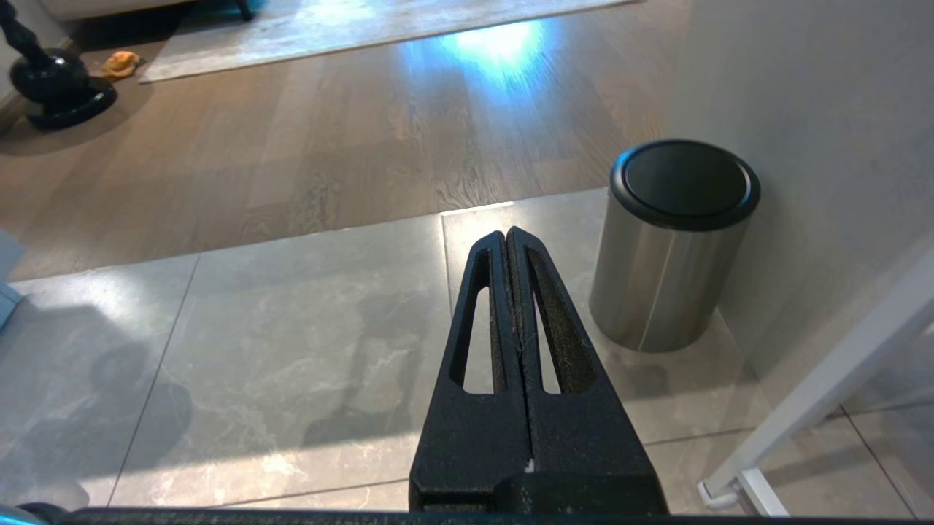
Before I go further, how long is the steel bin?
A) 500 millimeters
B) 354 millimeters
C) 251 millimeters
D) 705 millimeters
B
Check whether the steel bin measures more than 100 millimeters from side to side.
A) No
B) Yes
B
